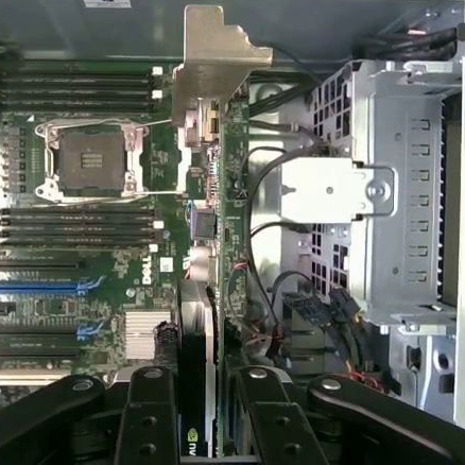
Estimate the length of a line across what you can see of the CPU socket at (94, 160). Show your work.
Actual size ≈ 8.4 cm
Endpoints: (45, 160), (138, 160)
Size in the image = 138 − 45 = 93 px
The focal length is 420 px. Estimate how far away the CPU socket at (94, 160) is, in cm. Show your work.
Distance = focal length × actual size / size in the image = 420 × 8.4 / 93 = 37.9 cm
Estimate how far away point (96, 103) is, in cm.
37.6
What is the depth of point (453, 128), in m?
0.303
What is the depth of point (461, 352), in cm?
24.6
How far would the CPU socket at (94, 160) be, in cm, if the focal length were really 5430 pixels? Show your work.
Distance = focal length × actual size / size in the image = 5430 × 8.4 / 93 = 490.5 cm
